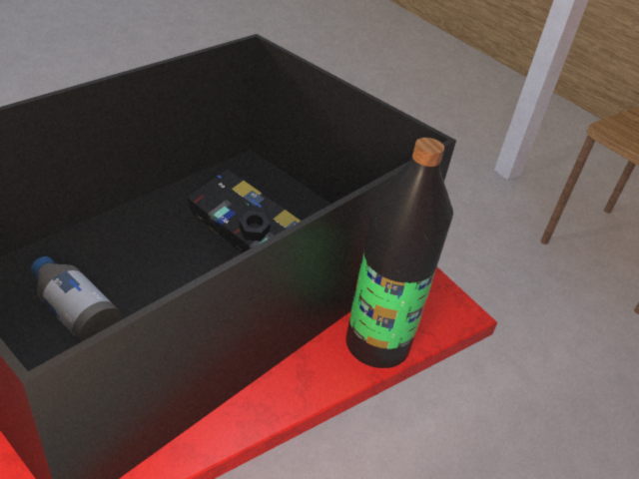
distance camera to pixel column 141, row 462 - 27 inches
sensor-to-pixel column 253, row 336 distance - 28 inches
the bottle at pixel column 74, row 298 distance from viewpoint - 30 inches
